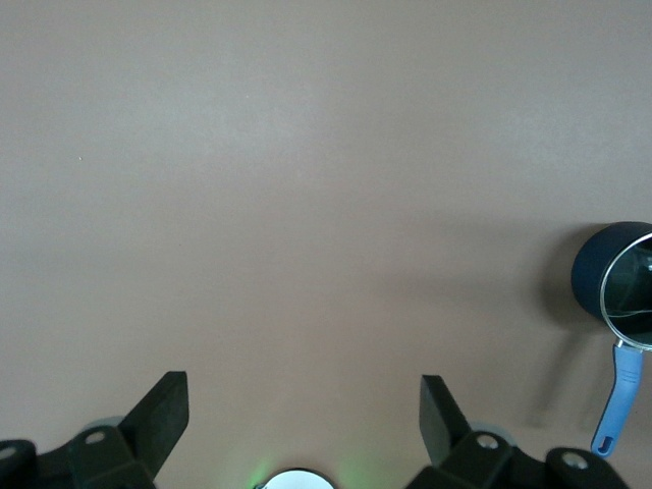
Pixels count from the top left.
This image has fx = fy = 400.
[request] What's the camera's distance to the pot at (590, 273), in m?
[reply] 0.555 metres or so.
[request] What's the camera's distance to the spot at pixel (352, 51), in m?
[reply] 0.567 metres or so.
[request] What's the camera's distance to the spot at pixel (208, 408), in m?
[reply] 0.700 metres or so.
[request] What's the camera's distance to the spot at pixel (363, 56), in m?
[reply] 0.567 metres or so.
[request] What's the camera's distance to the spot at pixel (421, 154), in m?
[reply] 0.590 metres or so.
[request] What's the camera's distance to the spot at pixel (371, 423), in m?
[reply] 0.685 metres or so.
